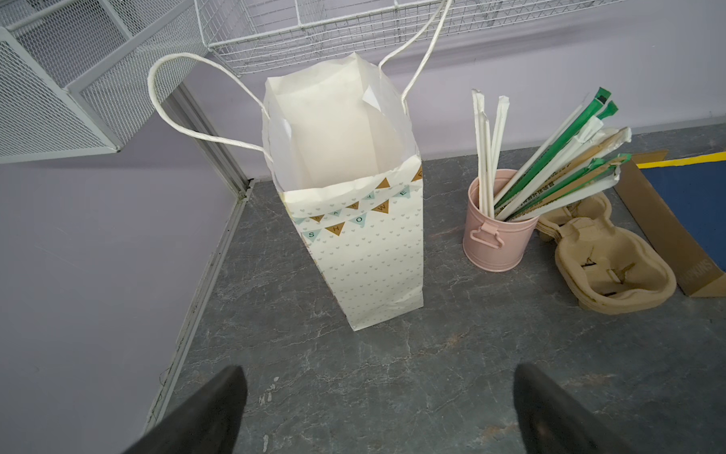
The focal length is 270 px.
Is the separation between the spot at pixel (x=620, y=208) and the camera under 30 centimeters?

no

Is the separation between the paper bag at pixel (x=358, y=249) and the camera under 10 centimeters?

no

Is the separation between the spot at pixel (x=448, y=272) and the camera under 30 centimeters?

no

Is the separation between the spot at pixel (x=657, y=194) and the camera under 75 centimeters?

yes

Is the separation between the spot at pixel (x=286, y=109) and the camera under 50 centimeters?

yes

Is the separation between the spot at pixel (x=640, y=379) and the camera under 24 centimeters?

no

